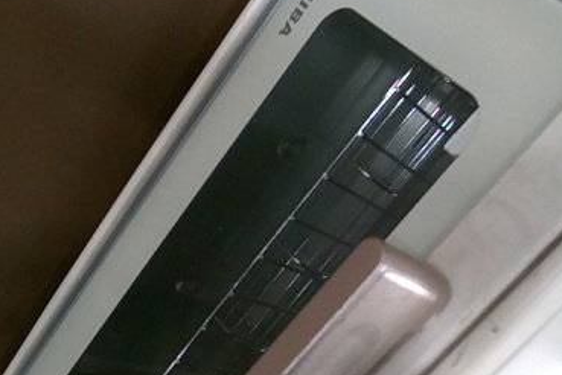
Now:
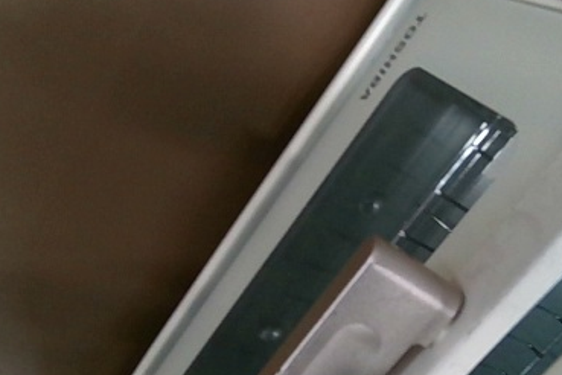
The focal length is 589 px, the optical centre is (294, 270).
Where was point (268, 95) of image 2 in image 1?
[176, 23]
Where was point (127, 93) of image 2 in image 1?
[10, 11]
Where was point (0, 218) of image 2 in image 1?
out of view
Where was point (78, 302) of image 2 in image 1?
out of view
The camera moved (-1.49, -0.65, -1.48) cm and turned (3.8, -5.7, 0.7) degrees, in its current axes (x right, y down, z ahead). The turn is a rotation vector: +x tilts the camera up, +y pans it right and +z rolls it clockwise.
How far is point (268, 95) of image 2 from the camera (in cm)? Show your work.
In image 1: (176, 23)
Lens distortion: small
Without the rotation = (176, 23) rotated by (-3.8, 5.7, -0.7) degrees = (235, 72)
Parallax in x = 235 - 268 = -33 px
Pixels from centre = 235 - 294 = -59 px
Depth = (focal length * move right - pixels from centre * move ahead) / parallax = (589 * (-1.49) - (-59) * (-1.48)) / (-33) = (-877.61 - 87.32) / (-33) = -964.93 / (-33) = 29.2 cm
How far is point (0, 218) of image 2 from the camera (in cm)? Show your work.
In image 1: out of view, so can't triangulate
Depth by eye ≈ 27.0 cm
